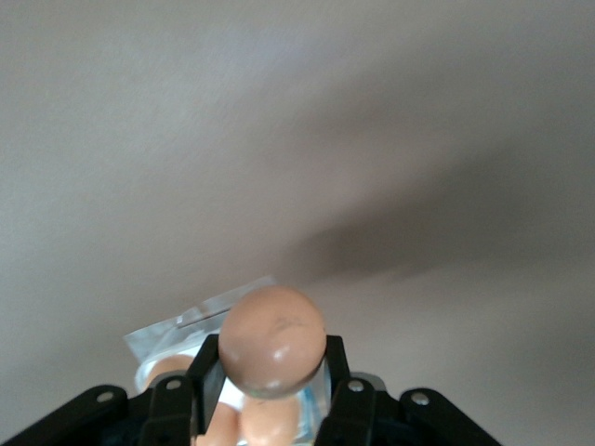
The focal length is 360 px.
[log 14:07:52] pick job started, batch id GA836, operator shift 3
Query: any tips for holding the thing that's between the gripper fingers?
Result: grip it gently with just enough force to keep it from slipping, since an egg shell can crack easily.
Query: What depth does the camera see the brown egg at pixel x=274, y=339 at, in centimeters? A rough figure will do.
Result: Approx. 13 cm.
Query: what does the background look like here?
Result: it's a plain, smooth greyish-beige surface with a soft, blurry shadow across it.
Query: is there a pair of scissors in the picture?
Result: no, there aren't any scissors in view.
Query: The spot at pixel x=160, y=346 vs the point at x=317, y=86: is the first one farther from the camera?
Result: Yes.
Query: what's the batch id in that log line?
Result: the batch id is GA836.
